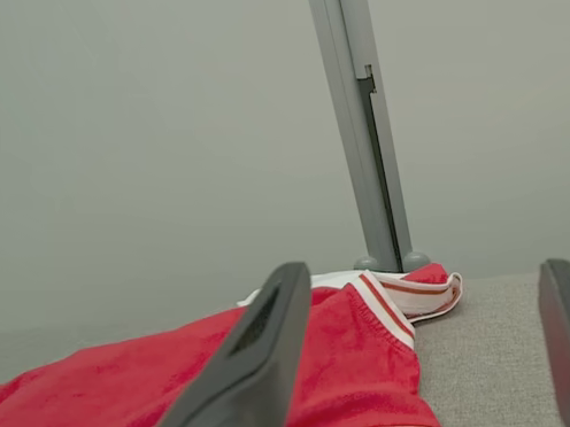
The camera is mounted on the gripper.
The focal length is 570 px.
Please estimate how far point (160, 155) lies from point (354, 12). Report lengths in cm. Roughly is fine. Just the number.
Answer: 33
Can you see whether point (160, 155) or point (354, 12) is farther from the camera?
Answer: point (160, 155)
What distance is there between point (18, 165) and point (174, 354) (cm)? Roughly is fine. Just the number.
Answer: 61
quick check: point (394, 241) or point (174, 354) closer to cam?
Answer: point (174, 354)
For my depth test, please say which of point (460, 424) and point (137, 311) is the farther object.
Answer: point (137, 311)
